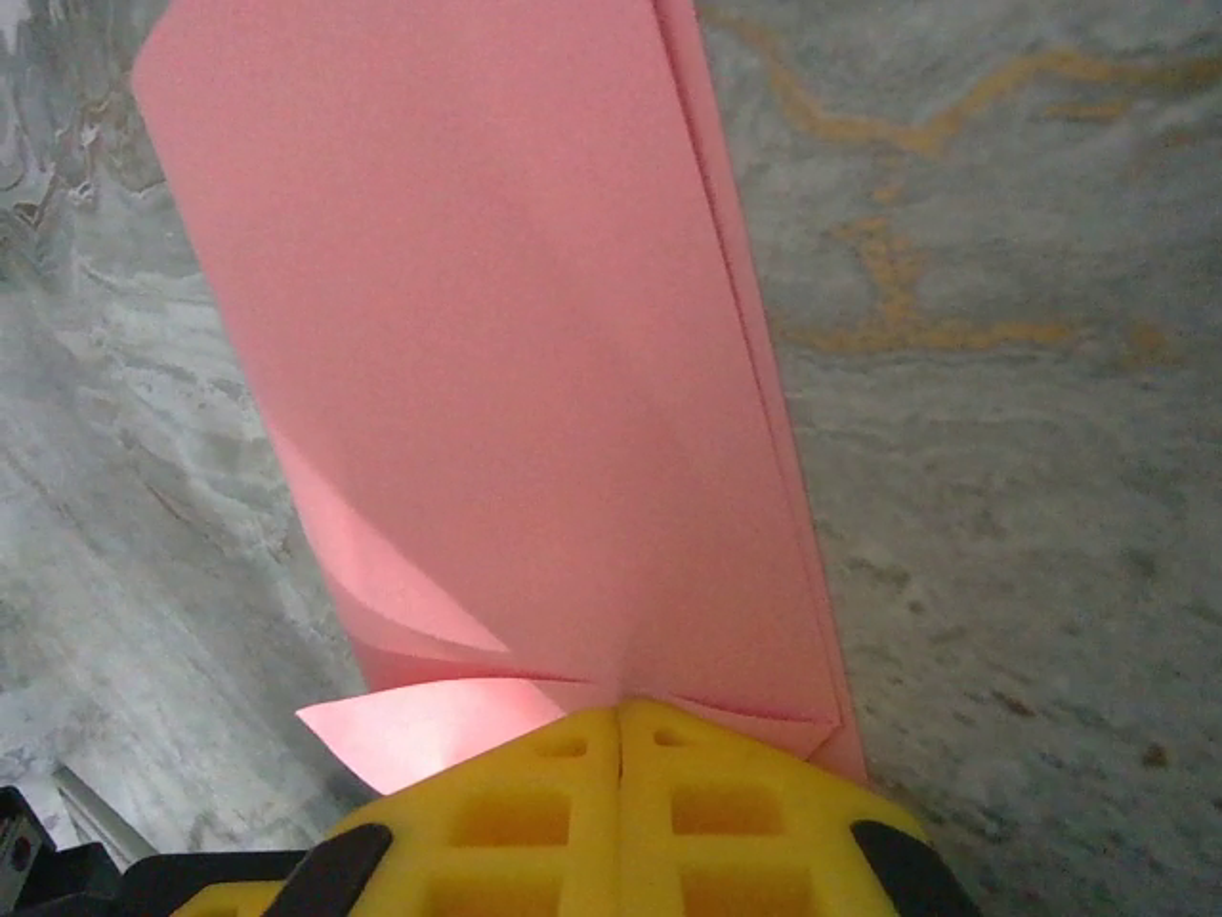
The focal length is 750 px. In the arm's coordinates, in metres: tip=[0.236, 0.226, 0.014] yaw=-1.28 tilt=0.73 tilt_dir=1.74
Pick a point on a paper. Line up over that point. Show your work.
Paper: at (461, 211)
Where the gripper would land: (630, 734)
Offset right in the image ≈ -0.022 m
Offset up in the image ≈ 0.063 m
Image right, in the arm's axes = (cos(yaw), sin(yaw)) = (cos(-1.28), sin(-1.28)) = (0.287, -0.958)
Image up, in the arm's axes = (-sin(yaw), cos(yaw)) = (0.958, 0.287)
Move = offset right × image right + offset up × image up = -0.022 × (0.287, -0.958) + 0.063 × (0.958, 0.287) = (0.054, 0.039) m
Target = tip + move = (0.236, 0.226) + (0.054, 0.039) = (0.290, 0.265) m
Length of the move = √(0.054² + 0.039²) = 0.067 m
Lined up already (within 0.02 m)? 0.067 ≥ 0.02, so no
